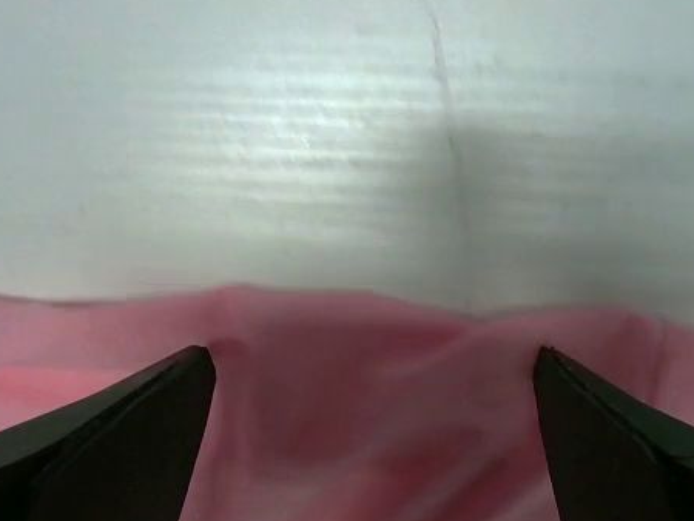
Give me the fingertip distance to the wrinkled pink cloth at pixel <369, 515>.

Approximately 4.5 cm

